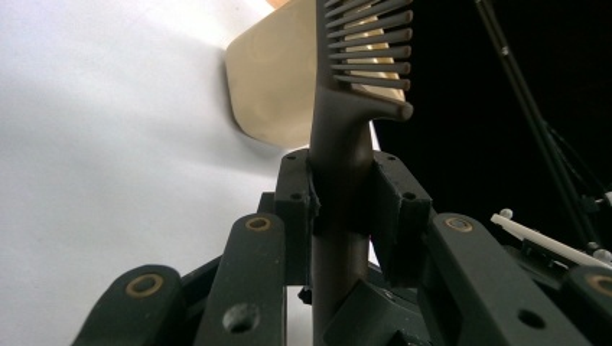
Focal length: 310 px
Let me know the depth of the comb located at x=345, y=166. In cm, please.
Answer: Along the camera's viewing axis, the comb located at x=345, y=166 is 9 centimetres out.
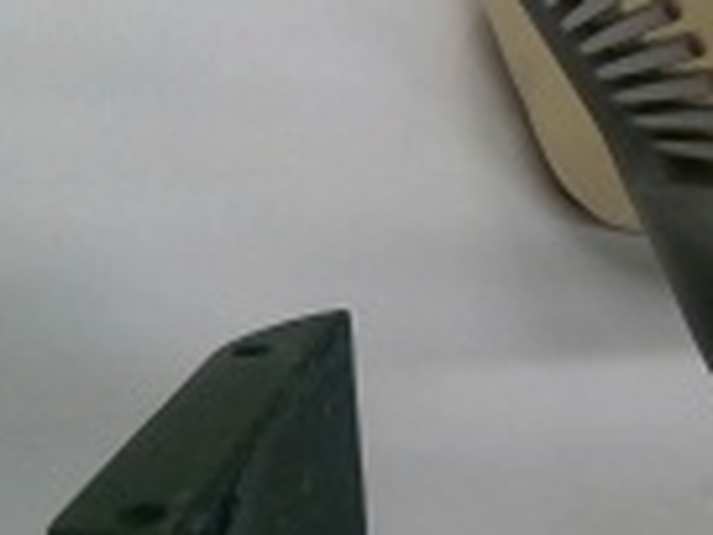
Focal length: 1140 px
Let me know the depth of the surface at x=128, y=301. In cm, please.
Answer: Along the camera's viewing axis, the surface at x=128, y=301 is 19 centimetres out.
